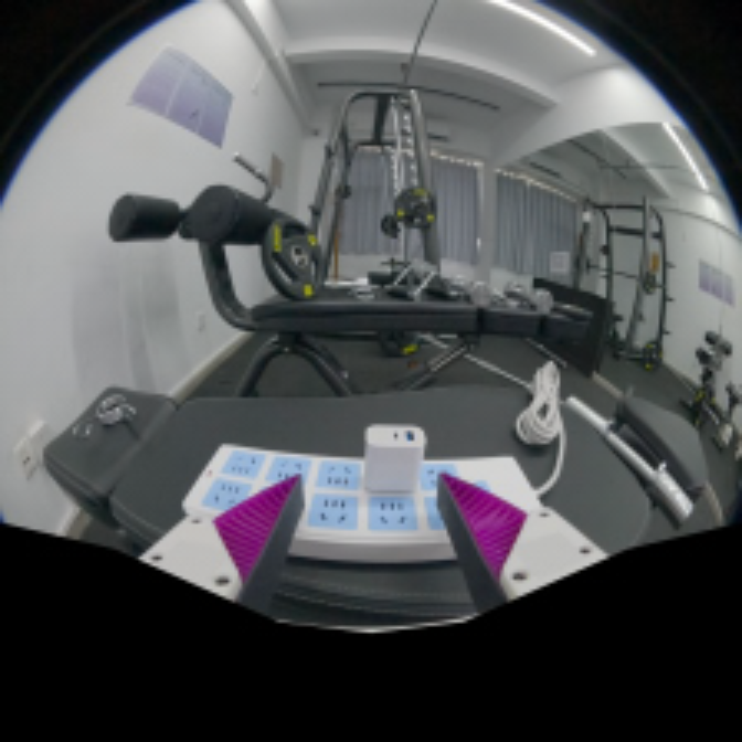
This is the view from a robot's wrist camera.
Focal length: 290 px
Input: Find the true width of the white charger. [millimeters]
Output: 42mm
